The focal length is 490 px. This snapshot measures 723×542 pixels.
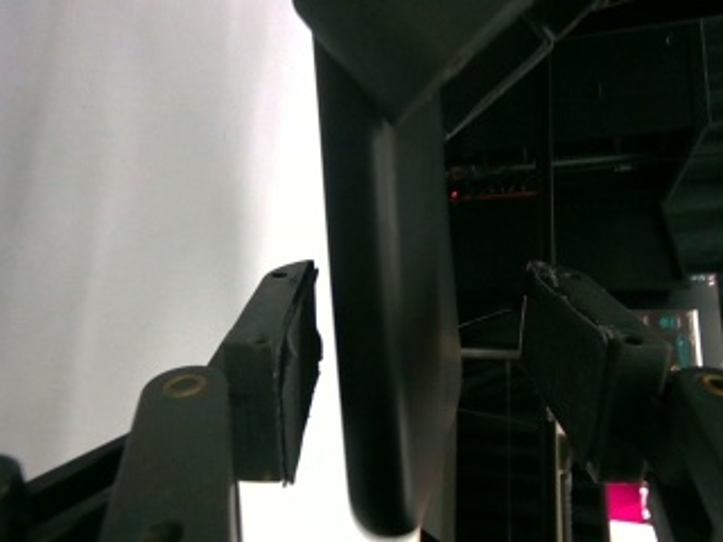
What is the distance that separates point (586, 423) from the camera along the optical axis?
7.3 cm

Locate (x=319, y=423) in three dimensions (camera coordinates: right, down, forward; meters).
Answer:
(-0.024, 0.090, 0.289)

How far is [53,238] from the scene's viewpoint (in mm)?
146

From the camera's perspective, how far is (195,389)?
0.07m

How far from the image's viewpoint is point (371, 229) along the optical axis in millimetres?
74

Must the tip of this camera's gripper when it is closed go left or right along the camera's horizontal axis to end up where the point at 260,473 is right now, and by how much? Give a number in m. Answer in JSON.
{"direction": "left", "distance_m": 0.028}

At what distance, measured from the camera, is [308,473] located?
0.907 feet

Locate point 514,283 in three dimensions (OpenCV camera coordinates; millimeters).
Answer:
(537, 44, 1709)

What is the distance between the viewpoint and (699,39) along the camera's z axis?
1552 mm

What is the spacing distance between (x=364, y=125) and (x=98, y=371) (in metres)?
0.13

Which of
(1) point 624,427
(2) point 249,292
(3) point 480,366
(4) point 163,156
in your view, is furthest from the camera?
(3) point 480,366

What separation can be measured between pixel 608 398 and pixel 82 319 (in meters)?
0.15

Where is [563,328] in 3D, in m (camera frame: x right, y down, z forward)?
(0.033, 0.010, 0.080)

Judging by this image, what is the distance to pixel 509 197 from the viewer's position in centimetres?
202.4

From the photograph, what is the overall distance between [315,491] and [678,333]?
1659 mm

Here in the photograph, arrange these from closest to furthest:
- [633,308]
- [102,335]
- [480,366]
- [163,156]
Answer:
1. [102,335]
2. [163,156]
3. [633,308]
4. [480,366]

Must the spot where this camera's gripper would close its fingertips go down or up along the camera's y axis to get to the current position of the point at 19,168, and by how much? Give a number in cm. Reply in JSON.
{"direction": "up", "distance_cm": 3.5}

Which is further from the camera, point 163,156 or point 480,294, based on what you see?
point 480,294

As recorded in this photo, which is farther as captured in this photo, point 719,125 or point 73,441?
point 719,125

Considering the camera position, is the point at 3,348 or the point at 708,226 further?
the point at 708,226

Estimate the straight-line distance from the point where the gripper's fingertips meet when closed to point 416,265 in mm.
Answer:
26

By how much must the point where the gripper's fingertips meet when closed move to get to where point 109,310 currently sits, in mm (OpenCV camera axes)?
(-95, 7, 51)

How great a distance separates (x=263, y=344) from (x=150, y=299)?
12.2cm

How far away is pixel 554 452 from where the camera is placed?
3.424 feet

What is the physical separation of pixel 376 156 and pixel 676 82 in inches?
74.79

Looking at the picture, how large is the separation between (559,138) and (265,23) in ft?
5.28

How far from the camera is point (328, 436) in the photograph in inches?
11.75
